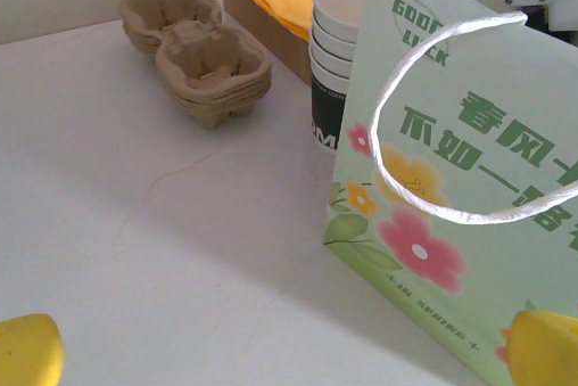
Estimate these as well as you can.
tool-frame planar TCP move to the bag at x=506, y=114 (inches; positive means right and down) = [+4, -1]
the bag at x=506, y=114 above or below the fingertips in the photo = above
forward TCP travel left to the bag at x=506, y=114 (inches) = 4
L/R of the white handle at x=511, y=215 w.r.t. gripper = right
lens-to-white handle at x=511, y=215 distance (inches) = 8
